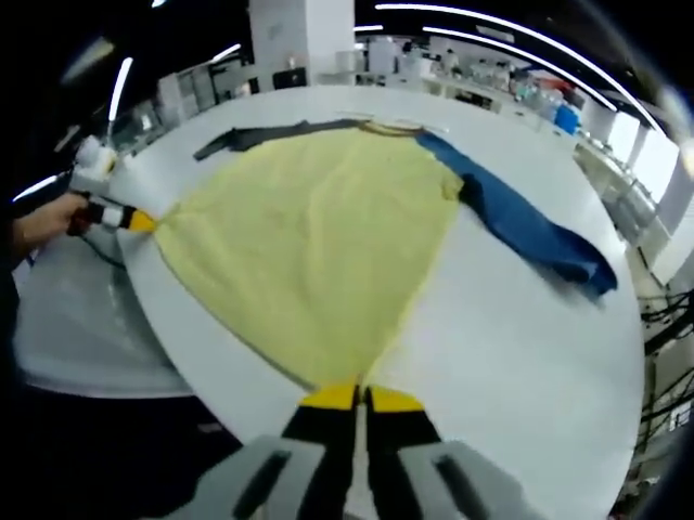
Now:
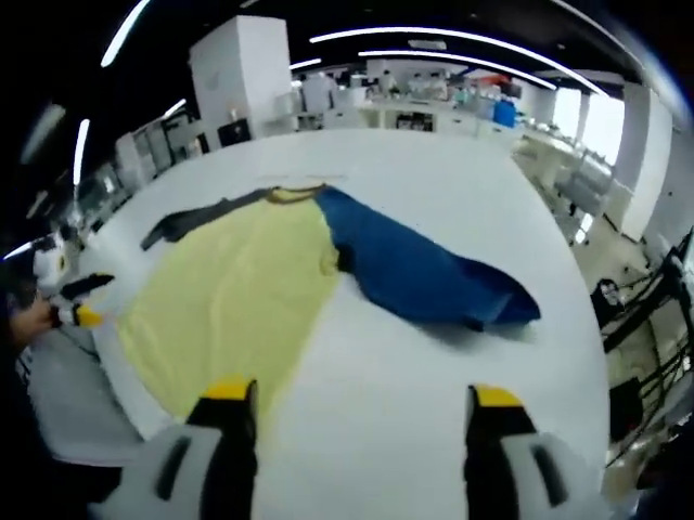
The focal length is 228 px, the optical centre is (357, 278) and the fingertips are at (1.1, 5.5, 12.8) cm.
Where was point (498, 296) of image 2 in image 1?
[586, 262]
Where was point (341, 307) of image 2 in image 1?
[464, 231]
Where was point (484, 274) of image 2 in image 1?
[574, 242]
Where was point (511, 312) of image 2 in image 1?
[597, 278]
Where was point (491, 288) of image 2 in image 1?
[581, 254]
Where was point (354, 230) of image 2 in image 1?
[463, 171]
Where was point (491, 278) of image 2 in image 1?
[580, 247]
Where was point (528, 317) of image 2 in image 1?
[608, 286]
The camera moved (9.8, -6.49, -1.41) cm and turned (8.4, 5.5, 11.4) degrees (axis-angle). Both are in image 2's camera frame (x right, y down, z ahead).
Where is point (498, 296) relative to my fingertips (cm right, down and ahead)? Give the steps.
Same point in image 1: (586, 262)
Lens distortion: too large to triangulate
Depth ≈ 21.1 cm
Right of the camera ≈ 15.1 cm
Down from the camera ≈ 2.0 cm
Offset = (right, down, depth) - fingertips = (15.1, 2.0, 21.1) - (1.1, 5.5, 12.8) = (14.0, -3.5, 8.3) cm
Would closing now pinch that exact spot? no
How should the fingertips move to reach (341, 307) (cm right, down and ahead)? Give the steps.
Same point in image 1: (464, 231)
Lens distortion: too large to triangulate
Depth ≈ 23.8 cm
Right of the camera = (x - centre x) · depth / focal length = (341 - 357) · 23.8 / 228 = -1.7 cm
Down from the camera = (y - centre y) · depth / focal length = (307 - 278) · 23.8 / 228 = 3.0 cm
Offset = (right, down, depth) - fingertips = (-1.7, 3.0, 23.8) - (1.1, 5.5, 12.8) = (-2.8, -2.5, 11.0) cm
Would closing now pinch that exact spot? no
